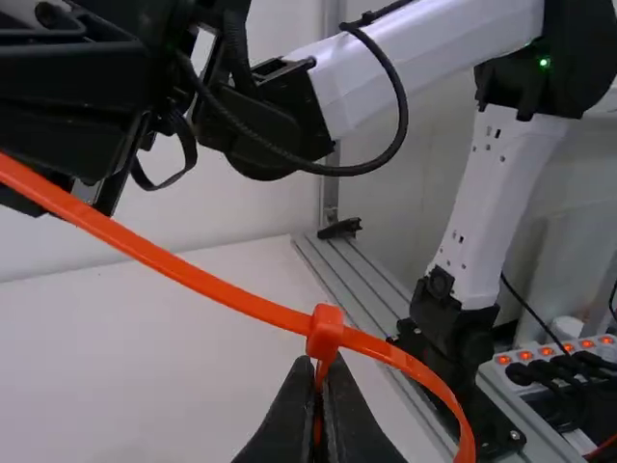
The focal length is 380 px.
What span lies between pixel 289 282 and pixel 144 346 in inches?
11.45

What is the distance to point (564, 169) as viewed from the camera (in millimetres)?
1289

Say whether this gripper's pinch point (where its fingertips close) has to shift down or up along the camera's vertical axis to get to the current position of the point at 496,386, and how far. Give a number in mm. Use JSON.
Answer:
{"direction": "down", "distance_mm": 165}

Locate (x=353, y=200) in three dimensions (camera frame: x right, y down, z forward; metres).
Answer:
(0.096, -0.092, 0.990)

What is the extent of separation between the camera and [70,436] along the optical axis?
45.9 cm

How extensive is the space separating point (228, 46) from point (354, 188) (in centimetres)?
78.8

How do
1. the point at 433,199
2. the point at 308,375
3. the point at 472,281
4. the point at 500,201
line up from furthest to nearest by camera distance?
the point at 433,199 → the point at 472,281 → the point at 500,201 → the point at 308,375

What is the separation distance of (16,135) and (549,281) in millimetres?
1746

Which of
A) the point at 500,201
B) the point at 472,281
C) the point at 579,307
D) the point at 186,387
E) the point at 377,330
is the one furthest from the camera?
the point at 579,307

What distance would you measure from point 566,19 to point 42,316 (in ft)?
2.705

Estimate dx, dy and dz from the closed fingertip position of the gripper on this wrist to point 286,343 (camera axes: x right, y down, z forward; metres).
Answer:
(-0.049, 0.141, 0.514)

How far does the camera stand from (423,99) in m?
0.952

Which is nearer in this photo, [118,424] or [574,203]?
[118,424]

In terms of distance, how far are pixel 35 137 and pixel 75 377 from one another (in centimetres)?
55.9

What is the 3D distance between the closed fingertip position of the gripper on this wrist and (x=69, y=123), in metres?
0.102

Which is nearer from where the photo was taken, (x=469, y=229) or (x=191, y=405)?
(x=469, y=229)

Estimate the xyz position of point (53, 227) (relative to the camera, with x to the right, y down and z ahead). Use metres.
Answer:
(-0.533, -0.016, 0.754)

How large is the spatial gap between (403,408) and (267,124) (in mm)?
438

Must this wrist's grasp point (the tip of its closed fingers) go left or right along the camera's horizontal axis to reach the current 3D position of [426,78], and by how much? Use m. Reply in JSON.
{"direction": "right", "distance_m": 0.076}

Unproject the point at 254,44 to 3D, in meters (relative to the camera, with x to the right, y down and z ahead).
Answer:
(-0.125, -0.380, 0.746)

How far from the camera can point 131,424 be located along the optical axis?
0.475 metres

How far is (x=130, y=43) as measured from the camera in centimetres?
11.3

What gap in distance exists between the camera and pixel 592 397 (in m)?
0.534

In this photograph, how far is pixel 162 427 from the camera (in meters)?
0.471

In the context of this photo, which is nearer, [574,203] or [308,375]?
[308,375]

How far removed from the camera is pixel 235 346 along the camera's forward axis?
603 mm

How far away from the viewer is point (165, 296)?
0.721 meters
